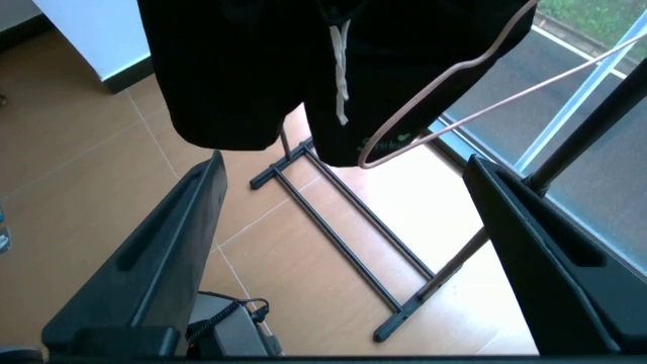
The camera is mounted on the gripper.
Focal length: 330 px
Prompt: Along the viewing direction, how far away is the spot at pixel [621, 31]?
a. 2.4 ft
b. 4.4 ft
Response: a

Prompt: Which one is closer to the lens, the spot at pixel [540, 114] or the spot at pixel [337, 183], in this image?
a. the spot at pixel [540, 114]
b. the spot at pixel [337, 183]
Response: a

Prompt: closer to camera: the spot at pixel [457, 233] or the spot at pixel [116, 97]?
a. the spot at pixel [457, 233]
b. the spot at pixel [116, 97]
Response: a

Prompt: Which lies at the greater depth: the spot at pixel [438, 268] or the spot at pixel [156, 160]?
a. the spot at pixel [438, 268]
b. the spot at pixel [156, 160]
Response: b

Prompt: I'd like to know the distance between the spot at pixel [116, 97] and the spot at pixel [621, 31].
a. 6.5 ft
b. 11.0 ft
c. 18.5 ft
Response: a

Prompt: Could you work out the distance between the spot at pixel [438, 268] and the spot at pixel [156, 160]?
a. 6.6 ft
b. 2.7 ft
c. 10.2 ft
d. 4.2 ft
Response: d

